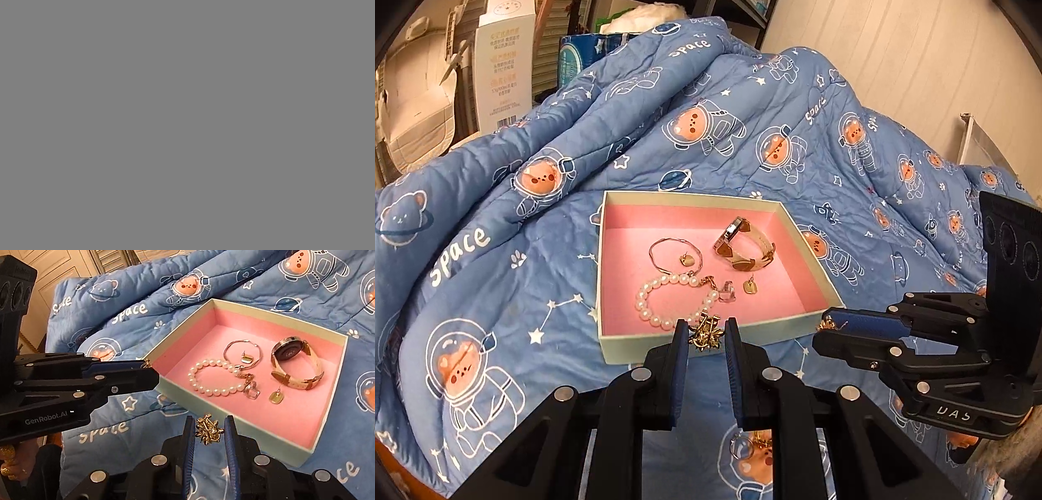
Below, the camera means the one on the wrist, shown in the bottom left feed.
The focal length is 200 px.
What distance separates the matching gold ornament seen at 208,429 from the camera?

It's roughly 12.4 centimeters from the lens.

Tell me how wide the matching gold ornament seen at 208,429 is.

Best guess: 2.0 centimeters.

